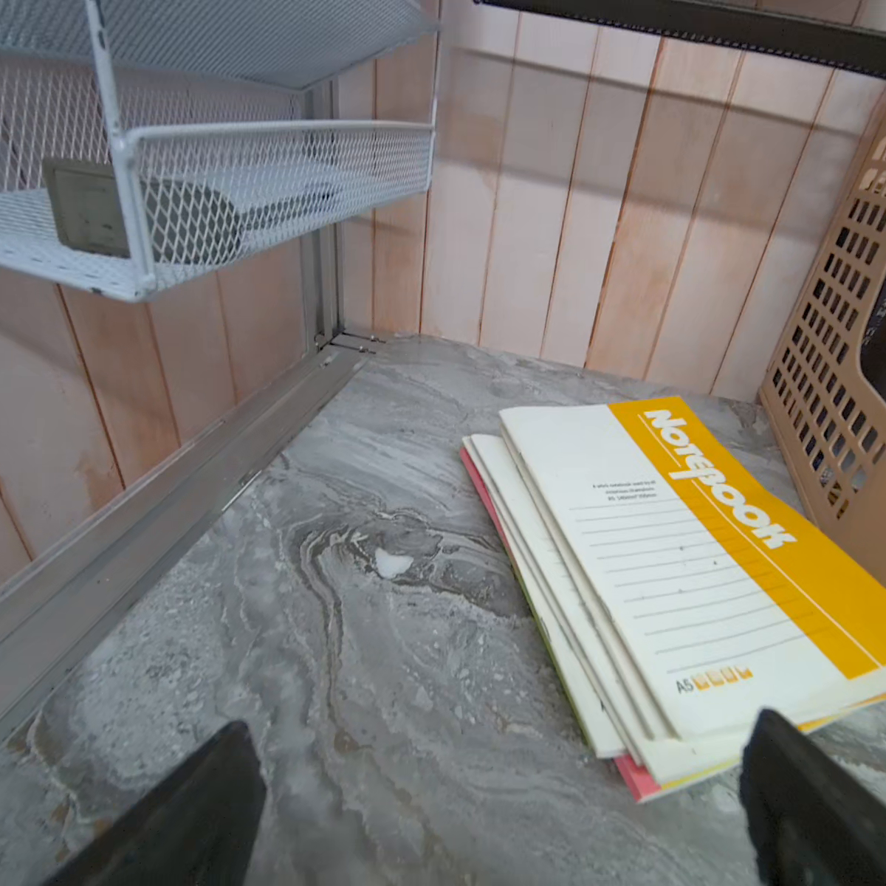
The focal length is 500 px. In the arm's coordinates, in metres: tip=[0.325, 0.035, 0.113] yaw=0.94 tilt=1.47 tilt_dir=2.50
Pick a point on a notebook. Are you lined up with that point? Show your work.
Notebook: at (689, 567)
Going straight down, the gripper lands: below the image
Error right in the image: about 0.096 m
Error up in the image: about 0.117 m
Image right, in the arm's axes = (cos(yaw), sin(yaw)) = (cos(0.94), sin(0.94)) = (0.590, 0.808)
Image up, in the arm's axes = (-sin(yaw), cos(yaw)) = (-0.808, 0.590)
Move = error right * image right + error up * image up = 0.096 * (0.590, 0.808) + 0.117 * (-0.808, 0.590) = (-0.038, 0.147) m
Goal = tip + move = (0.325, 0.035) + (-0.038, 0.147) = (0.287, 0.182) m
Length of the move = sqrt((-0.038)^2 + 0.147^2) = 0.152 m
Lined up (within 0.02 m)? 0.152 >= 0.02, so no
